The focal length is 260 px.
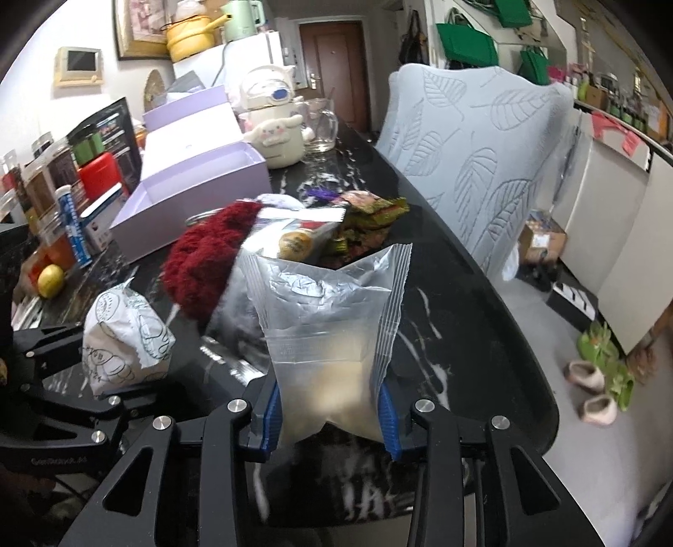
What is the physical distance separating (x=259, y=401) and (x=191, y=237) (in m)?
0.139

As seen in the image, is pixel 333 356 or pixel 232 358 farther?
pixel 232 358

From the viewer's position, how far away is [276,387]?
0.294 ft

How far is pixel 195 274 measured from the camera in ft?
0.503

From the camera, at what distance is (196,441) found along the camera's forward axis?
0.062 metres

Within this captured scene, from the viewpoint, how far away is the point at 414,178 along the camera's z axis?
472mm

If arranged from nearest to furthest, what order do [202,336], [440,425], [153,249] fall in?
[440,425]
[202,336]
[153,249]

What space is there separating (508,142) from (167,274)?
0.427 metres

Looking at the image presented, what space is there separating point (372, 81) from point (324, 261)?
159.40 inches

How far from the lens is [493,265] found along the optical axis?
327 mm

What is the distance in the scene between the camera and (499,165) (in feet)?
0.932

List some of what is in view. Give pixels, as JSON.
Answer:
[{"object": "clear zip bag", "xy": [332, 320]}]

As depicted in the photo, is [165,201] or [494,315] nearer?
[494,315]

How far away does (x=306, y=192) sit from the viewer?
0.330 meters

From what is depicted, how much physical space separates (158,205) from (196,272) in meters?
0.176

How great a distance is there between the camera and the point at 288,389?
92 millimetres

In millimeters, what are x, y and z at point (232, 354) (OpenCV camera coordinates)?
(-66, 45, 161)

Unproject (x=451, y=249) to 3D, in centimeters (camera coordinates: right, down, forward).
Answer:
(11.1, -3.5, 21.9)
